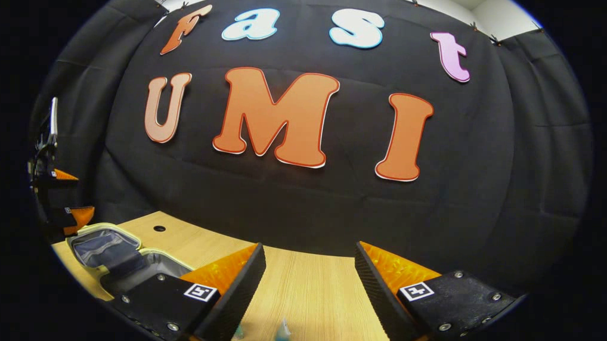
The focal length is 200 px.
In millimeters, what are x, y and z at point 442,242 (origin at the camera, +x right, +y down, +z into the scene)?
(544, 335, 560)

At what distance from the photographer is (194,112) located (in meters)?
0.529

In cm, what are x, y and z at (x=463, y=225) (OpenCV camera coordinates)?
(63.5, 26.6, 53.6)

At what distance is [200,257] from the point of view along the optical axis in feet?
1.594

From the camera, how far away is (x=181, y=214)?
25.32 inches

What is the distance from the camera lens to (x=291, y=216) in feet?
1.926

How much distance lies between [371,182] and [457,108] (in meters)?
0.439

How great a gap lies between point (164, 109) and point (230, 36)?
1.284ft

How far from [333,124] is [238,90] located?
0.992 ft

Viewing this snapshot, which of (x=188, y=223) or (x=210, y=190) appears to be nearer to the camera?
(x=210, y=190)

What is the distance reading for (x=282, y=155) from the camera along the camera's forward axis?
529 mm

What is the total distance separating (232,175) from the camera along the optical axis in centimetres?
56.5

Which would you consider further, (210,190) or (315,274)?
(210,190)

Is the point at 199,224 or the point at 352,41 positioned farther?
the point at 199,224

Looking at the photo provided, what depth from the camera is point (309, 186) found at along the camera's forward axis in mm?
550

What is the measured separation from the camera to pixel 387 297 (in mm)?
68

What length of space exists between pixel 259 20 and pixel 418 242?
110.8 centimetres

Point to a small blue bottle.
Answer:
[282,333]
